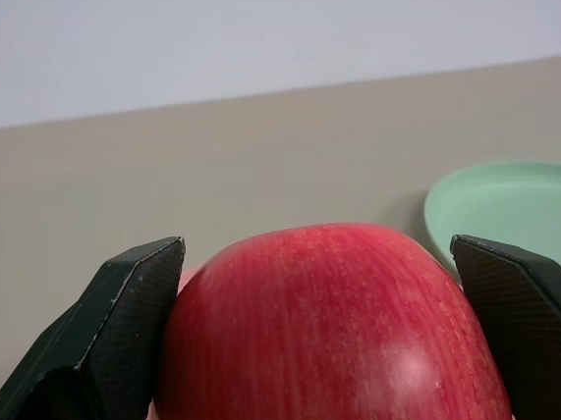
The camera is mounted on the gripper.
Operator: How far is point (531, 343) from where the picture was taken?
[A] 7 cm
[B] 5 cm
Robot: A
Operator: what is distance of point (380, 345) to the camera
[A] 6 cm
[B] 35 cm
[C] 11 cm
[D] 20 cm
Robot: A
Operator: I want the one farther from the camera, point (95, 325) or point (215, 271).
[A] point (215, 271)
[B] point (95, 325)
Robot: A
